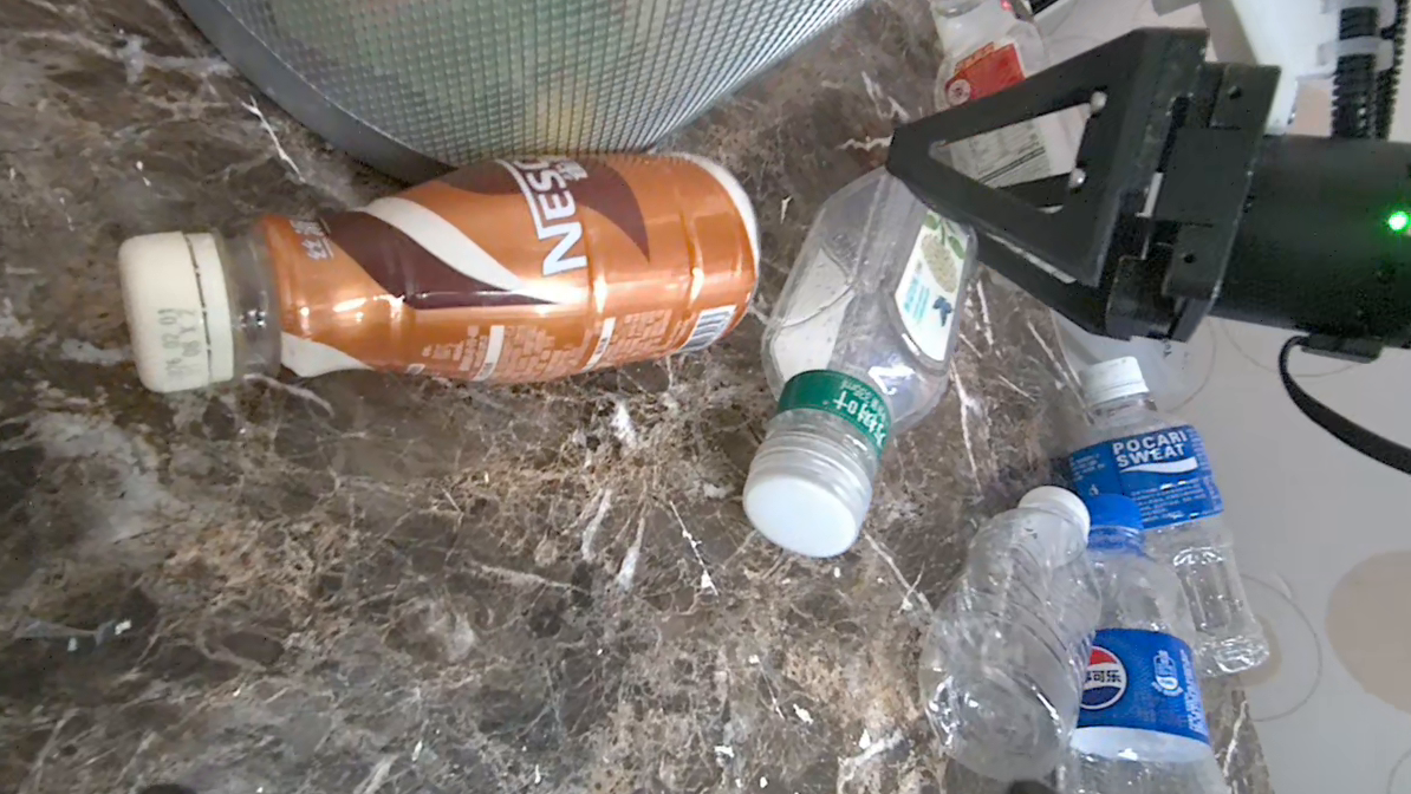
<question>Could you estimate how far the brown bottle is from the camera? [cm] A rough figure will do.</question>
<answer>19 centimeters</answer>
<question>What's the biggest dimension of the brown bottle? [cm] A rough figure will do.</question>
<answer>16 centimeters</answer>
